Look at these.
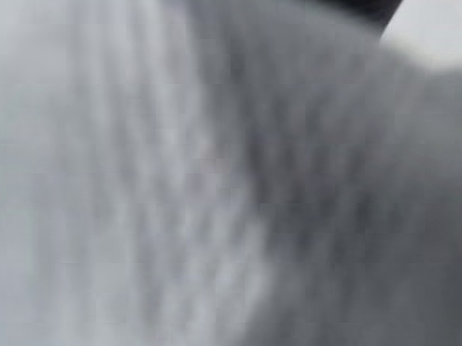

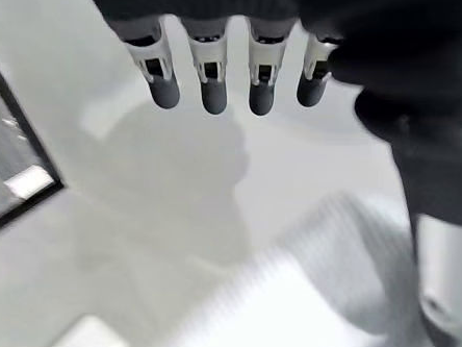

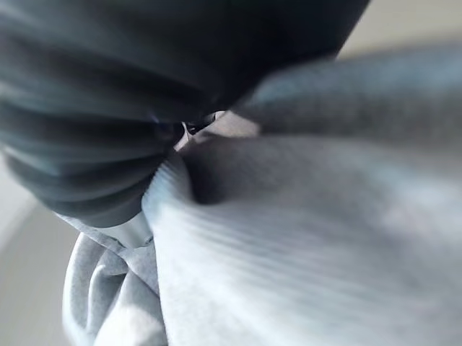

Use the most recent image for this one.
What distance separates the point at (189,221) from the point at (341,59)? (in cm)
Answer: Roughly 7.5 centimetres
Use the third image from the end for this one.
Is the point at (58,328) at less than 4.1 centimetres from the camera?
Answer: No
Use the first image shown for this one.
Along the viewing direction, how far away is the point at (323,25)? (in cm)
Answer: Roughly 5.1 centimetres
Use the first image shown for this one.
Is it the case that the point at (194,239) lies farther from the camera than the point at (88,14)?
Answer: No
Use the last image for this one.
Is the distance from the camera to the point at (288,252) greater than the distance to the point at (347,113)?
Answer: No
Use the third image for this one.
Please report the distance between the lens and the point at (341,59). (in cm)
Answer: Roughly 7.4 centimetres
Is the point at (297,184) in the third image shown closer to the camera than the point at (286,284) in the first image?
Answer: No
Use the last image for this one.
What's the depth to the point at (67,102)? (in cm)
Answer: Roughly 4.9 centimetres
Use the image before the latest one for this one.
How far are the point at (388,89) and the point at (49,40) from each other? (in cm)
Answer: Roughly 59.1 centimetres
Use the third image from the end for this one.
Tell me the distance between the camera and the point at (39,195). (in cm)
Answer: Roughly 8.3 centimetres
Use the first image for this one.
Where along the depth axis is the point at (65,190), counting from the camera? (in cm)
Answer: Roughly 7.1 centimetres
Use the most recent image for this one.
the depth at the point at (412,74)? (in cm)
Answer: Roughly 6.8 centimetres
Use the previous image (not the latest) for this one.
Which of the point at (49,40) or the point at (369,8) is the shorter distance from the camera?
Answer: The point at (369,8)
